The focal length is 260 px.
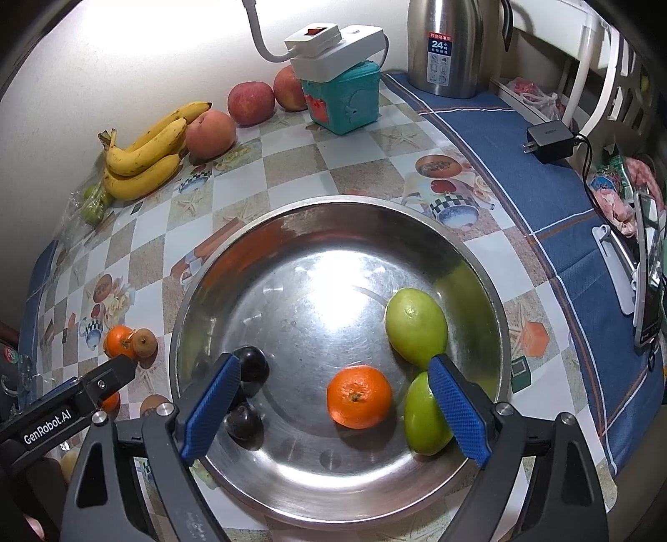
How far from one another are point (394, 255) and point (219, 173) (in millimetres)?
238

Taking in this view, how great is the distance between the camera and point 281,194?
241mm

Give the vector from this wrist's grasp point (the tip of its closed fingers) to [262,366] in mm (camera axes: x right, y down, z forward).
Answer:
(-50, 19, 39)

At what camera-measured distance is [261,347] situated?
0.19m

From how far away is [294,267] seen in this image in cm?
20.7

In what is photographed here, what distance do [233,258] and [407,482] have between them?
205 millimetres

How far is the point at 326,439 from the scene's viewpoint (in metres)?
0.15

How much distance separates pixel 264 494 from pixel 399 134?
37.0 cm

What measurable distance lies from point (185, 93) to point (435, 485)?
0.56 meters

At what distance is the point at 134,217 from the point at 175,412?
0.35m

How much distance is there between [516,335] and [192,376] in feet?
0.81

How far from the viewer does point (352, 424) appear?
132 millimetres

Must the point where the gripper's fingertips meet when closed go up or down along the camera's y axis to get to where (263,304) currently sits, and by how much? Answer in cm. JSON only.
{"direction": "up", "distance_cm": 2.2}

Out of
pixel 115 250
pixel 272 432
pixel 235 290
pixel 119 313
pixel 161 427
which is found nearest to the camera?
pixel 161 427

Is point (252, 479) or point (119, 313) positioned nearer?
point (252, 479)

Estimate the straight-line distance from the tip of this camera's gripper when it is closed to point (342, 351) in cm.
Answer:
4.9

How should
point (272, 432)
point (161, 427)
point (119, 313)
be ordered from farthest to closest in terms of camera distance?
point (119, 313) > point (272, 432) > point (161, 427)

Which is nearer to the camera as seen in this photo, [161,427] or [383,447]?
[161,427]

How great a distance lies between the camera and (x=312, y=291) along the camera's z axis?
0.20 metres

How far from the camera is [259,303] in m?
0.20

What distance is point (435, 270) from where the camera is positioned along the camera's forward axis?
0.18 m

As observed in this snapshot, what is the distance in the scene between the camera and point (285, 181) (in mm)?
249

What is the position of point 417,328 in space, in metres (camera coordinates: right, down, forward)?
(0.049, 0.024, 0.142)

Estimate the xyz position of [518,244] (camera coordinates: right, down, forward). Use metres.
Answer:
(0.171, -0.039, 0.186)

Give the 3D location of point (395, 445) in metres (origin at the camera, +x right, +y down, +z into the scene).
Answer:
(0.043, 0.107, 0.145)

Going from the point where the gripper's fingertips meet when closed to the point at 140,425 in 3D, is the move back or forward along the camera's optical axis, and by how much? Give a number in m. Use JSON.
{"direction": "back", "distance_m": 0.074}

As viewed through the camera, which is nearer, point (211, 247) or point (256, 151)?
point (211, 247)
